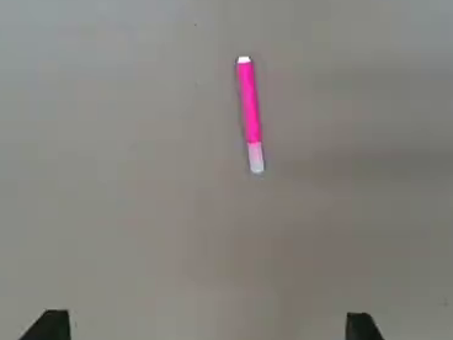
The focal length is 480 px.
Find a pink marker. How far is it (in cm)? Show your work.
Position in the image: (246, 73)
Edges: (244, 56), (257, 173)
Size in pixels = √((257 - 244)² + (173 - 56)²) = 118 px
Actual size ≈ 13.4 cm
Distance = focal length · actual size / size in pixels = 480 · 13.4 / 118 = 54.5 cm
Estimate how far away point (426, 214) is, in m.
0.583
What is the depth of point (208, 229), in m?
0.588
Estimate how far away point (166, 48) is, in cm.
53.1
